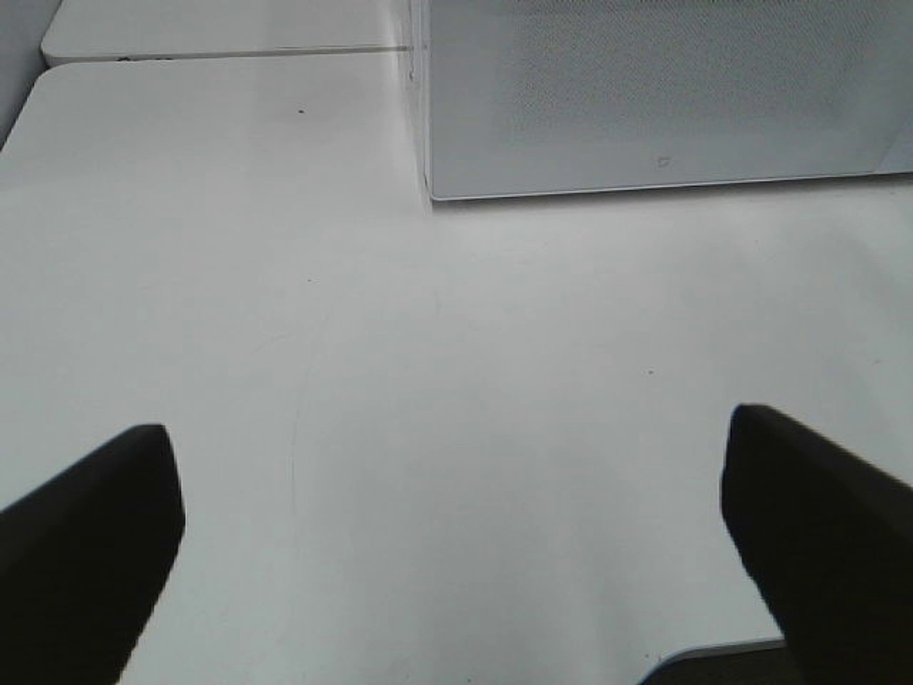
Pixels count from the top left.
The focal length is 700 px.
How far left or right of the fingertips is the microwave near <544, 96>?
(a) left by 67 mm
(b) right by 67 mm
(b) right by 67 mm

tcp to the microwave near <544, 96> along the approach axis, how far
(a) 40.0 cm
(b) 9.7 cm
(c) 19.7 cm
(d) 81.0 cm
(a) 40.0 cm

